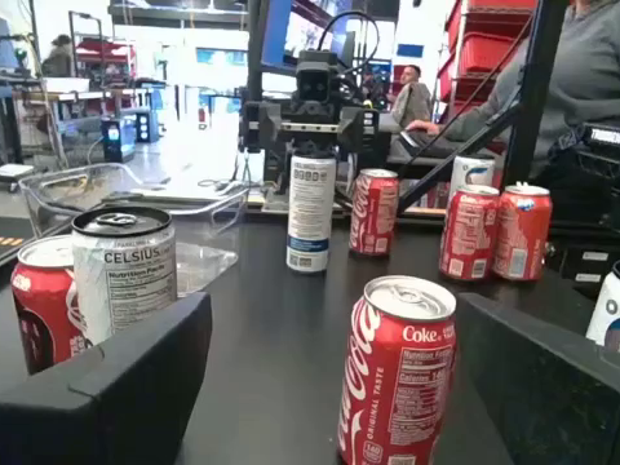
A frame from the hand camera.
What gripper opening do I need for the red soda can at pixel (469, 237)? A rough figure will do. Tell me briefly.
Around 65 millimetres, I'd say.
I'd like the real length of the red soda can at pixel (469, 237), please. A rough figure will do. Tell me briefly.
Looks like 124 millimetres.
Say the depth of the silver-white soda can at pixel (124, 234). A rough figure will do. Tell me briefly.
Approximately 225 millimetres.
